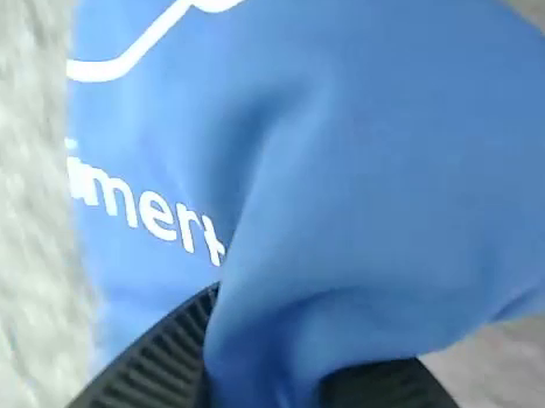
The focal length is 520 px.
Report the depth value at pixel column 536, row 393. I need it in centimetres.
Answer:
Around 22 centimetres.
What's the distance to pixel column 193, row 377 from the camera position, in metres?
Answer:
Around 0.10 metres.
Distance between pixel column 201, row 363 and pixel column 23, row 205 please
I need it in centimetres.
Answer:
Around 13 centimetres.
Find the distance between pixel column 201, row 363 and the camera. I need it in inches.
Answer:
Around 4 inches.
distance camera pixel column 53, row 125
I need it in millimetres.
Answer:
Around 187 millimetres.
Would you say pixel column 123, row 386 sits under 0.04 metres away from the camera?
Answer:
No.
